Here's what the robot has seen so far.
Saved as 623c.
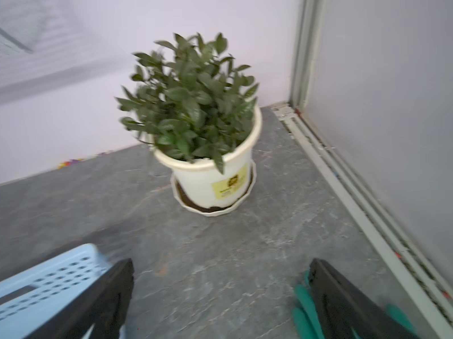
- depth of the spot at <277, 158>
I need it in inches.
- I'd estimate 15.9 in.
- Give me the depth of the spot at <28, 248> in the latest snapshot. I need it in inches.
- 13.2 in.
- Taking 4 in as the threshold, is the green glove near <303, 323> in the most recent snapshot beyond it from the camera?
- yes
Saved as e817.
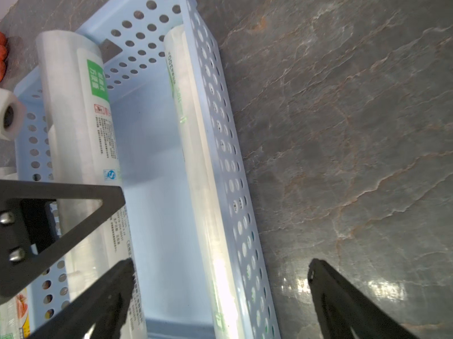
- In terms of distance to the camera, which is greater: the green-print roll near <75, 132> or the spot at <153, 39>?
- The spot at <153, 39>.
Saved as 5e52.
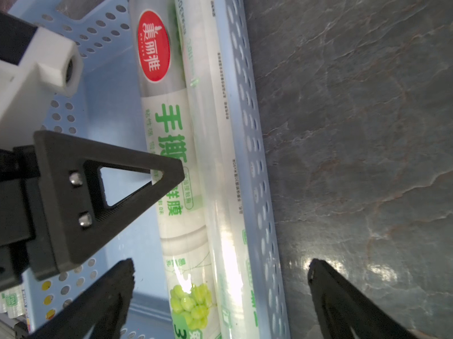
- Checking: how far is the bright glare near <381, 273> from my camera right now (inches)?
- Depth: 5.5 in.
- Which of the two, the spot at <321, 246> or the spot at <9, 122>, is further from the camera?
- The spot at <321, 246>.
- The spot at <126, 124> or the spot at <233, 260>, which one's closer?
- It looks like the spot at <233, 260> is nearer.
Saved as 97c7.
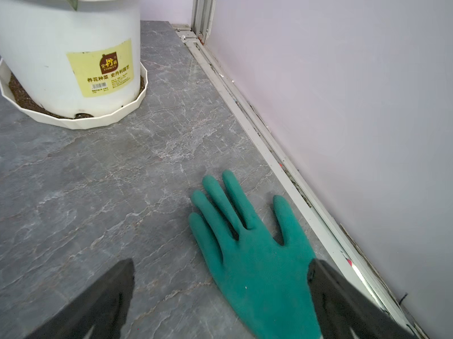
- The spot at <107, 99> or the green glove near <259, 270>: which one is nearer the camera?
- The green glove near <259, 270>, I think.
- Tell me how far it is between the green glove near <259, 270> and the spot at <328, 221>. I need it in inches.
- About 5.8 in, straight-line.
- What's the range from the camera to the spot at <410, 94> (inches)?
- The camera is 8.3 in from the spot at <410, 94>.
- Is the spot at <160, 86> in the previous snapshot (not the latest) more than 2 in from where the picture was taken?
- yes
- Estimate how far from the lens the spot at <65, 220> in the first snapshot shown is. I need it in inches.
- The camera is 14.3 in from the spot at <65, 220> in the first snapshot shown.
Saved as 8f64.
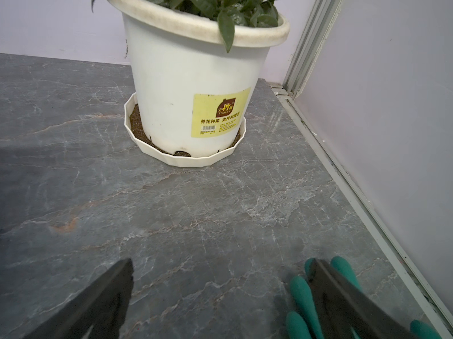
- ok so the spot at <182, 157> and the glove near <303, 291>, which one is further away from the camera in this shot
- The spot at <182, 157>.
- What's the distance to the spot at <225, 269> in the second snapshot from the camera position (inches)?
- Its depth is about 5.9 in.
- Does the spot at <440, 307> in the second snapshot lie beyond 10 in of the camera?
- no
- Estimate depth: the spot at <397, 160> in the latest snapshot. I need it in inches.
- 11.0 in from the camera.
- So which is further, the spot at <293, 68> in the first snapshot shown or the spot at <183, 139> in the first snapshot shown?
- The spot at <293, 68> in the first snapshot shown sits farther back.
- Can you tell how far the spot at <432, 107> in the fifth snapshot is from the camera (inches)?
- That's 9.7 in.
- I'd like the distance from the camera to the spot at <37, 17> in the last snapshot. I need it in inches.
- 10.9 in.
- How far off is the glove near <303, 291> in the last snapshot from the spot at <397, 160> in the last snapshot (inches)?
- Looks like 9.5 in.
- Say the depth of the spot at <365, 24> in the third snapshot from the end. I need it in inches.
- 5.2 in or so.
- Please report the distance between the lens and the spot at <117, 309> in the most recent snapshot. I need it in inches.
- It's 3.3 in away.
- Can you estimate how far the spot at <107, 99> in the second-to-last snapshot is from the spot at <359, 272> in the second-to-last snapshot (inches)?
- It comes to 14.8 in.
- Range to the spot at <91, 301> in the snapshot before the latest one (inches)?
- Roughly 2.7 in from the viewpoint.
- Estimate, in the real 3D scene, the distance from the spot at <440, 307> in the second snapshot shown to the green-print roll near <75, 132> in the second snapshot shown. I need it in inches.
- 11.6 in
